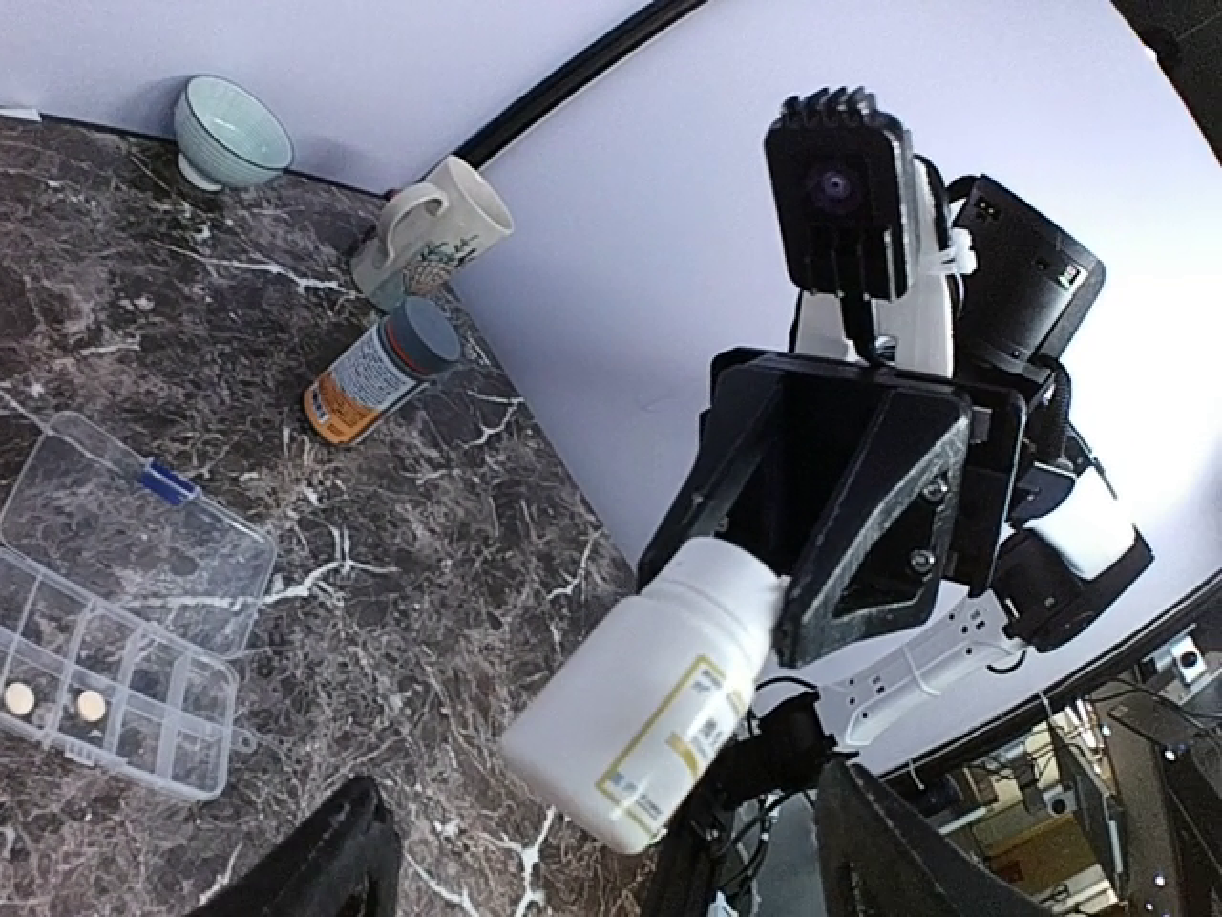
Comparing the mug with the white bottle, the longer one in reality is the mug.
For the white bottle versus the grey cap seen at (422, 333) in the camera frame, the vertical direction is down.
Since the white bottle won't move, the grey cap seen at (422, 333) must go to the right in the image to meet it.
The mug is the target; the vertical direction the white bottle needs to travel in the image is up.
